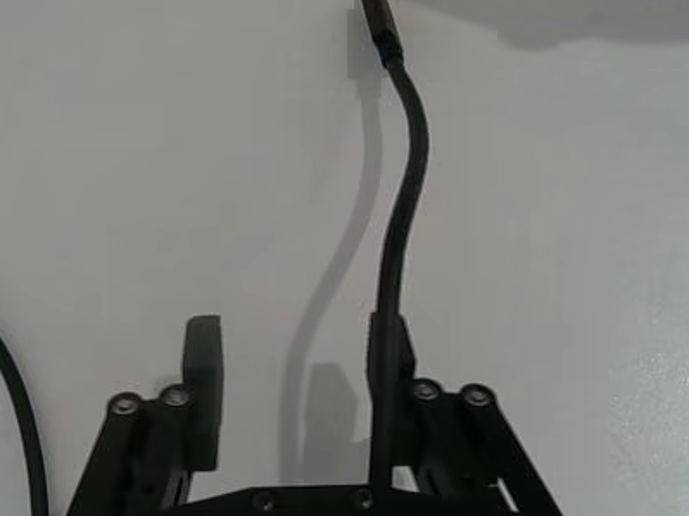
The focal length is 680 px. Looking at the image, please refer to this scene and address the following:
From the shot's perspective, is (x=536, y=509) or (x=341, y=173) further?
(x=341, y=173)

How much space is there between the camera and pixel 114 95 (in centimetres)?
24.3

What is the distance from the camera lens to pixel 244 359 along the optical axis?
0.20 meters

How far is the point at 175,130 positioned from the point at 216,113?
0.02 m

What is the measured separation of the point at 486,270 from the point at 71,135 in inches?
5.91

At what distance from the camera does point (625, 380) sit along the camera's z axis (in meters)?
0.20

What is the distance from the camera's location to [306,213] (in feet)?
0.73

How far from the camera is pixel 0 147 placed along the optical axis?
0.772ft

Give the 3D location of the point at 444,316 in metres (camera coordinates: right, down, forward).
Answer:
(0.029, 0.018, 0.204)

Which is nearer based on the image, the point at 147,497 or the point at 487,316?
the point at 147,497

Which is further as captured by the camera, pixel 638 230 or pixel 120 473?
pixel 638 230

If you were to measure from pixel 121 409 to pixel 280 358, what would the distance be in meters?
0.07

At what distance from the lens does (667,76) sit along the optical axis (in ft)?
0.80

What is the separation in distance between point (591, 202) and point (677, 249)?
0.093 ft

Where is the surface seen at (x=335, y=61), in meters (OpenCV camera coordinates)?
(-0.004, -0.070, 0.247)

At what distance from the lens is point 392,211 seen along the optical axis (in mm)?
212

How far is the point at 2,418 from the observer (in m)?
0.19

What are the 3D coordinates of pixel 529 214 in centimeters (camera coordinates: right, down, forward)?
(5.7, -1.3, 22.0)

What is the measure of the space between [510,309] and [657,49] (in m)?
0.11

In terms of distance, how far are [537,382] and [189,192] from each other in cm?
12.5

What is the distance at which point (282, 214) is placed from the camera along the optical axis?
8.72 inches
